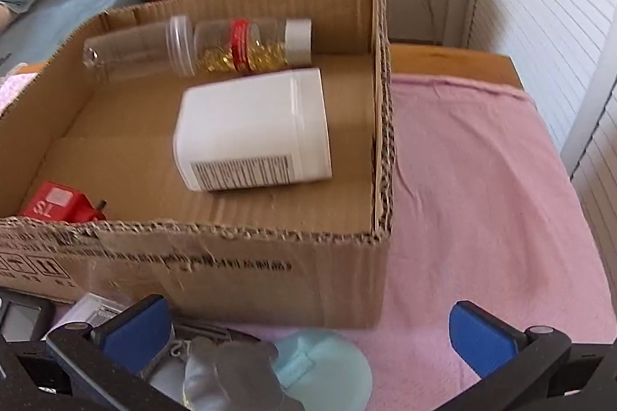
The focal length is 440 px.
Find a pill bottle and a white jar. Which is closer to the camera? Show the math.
Pill bottle: pixel (251, 46), depth ≈ 31.2 cm
White jar: pixel (257, 136), depth ≈ 22.1 cm
Comparison: 22.1 < 31.2
Closer to the camera: white jar
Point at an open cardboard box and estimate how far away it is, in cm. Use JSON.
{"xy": [187, 268], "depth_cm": 17.1}
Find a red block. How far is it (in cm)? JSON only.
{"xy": [62, 203], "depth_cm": 22.0}
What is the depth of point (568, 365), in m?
0.077
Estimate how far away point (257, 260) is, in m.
0.161
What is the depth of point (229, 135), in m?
0.223
